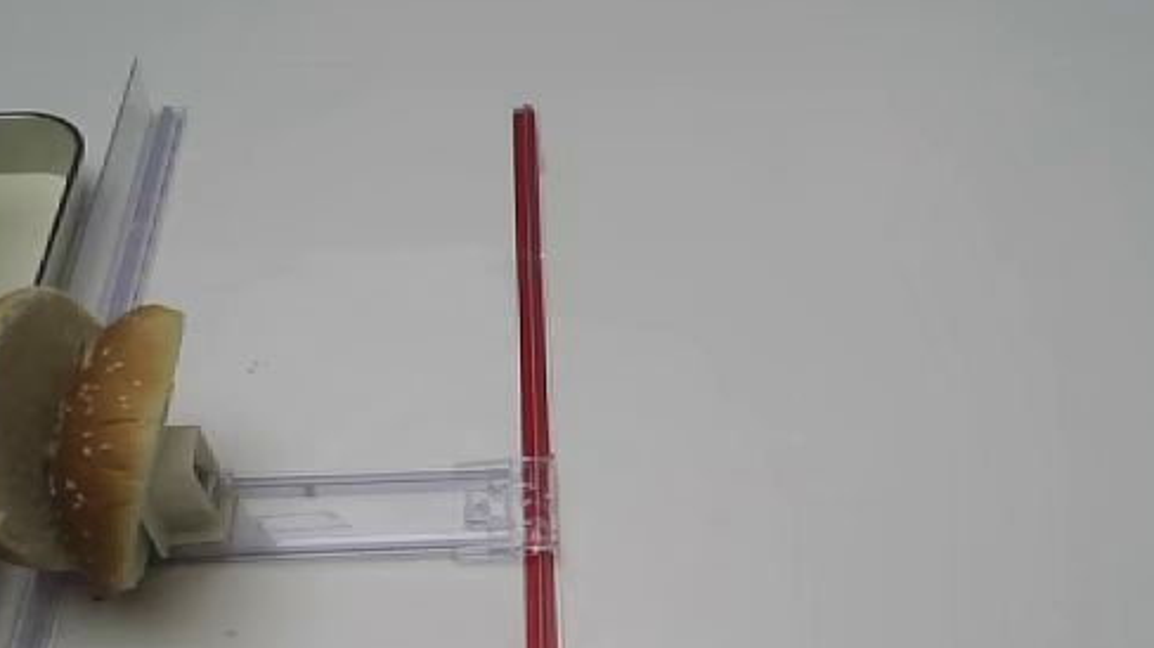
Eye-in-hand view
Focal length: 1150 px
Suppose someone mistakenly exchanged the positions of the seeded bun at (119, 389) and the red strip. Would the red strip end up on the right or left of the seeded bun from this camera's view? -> Left.
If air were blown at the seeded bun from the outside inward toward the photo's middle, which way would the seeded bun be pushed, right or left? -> Right.
